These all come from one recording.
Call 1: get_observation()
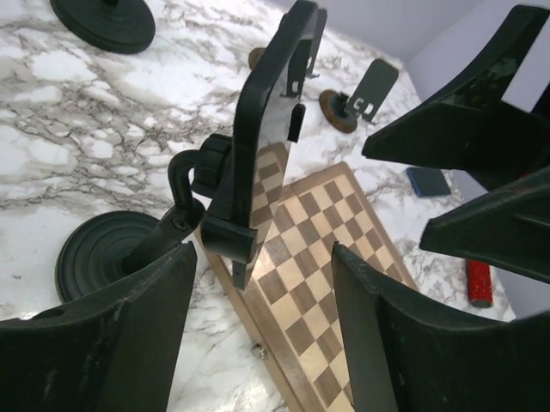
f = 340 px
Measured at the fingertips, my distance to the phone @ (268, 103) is 73 millimetres.
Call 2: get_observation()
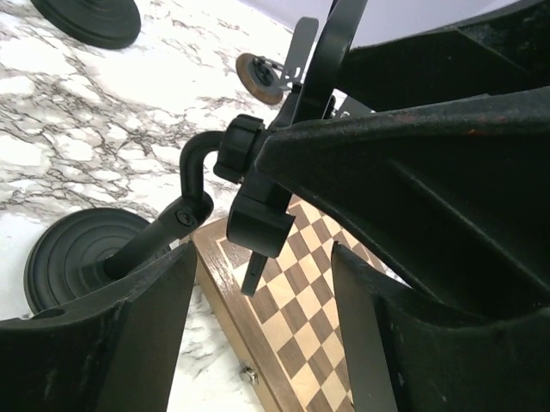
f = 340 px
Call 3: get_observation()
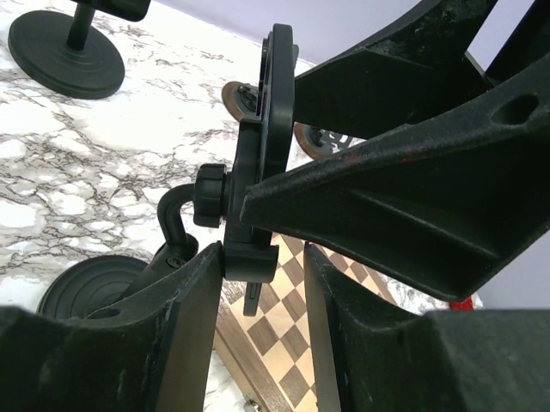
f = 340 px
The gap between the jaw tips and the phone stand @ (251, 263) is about 13 millimetres.
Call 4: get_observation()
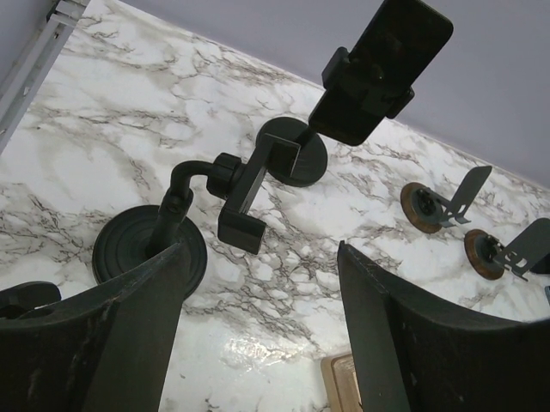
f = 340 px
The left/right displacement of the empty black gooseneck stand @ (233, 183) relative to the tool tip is 18 millimetres left.
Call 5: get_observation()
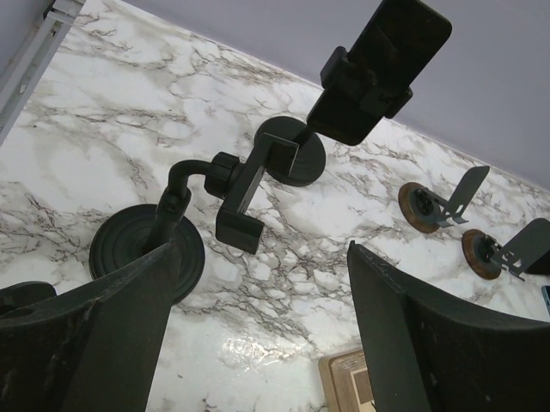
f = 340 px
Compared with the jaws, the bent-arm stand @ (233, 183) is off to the left.
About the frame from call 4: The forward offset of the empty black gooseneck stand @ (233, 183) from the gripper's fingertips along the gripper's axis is 50 millimetres.
